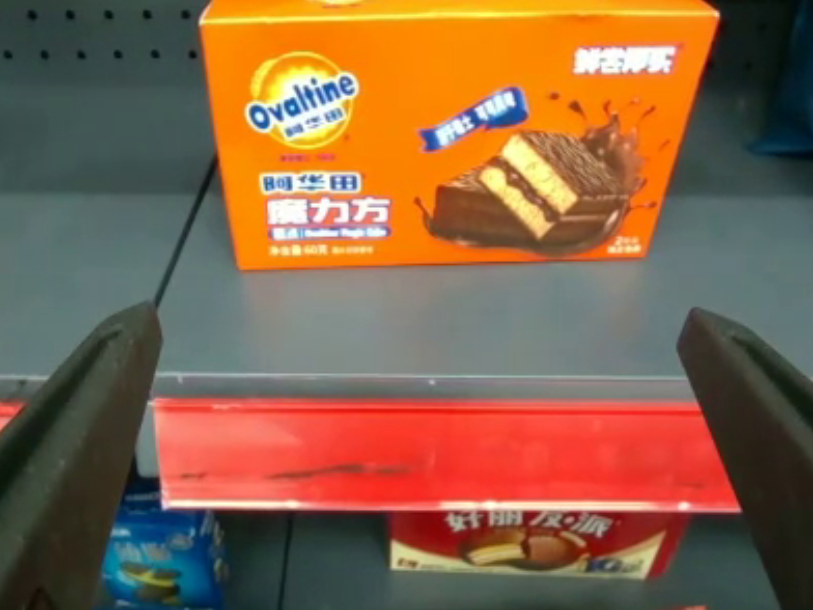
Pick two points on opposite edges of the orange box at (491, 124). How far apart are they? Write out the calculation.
True size ≈ 21.1 cm
Edges: (216, 130), (684, 121)
Apparent size = √((684 − 216)² + (130 − 121)²) = 468 px
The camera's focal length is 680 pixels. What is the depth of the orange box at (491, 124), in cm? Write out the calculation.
Depth = focal length × true size ÷ apparent size = 680 × 21.1 ÷ 468 = 30.7 cm
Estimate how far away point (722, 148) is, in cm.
40.6
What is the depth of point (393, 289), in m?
0.31
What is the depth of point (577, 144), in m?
0.31
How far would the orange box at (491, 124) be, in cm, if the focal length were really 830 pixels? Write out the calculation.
Depth = focal length × true size ÷ apparent size = 830 × 21.1 ÷ 468 = 37.4 cm
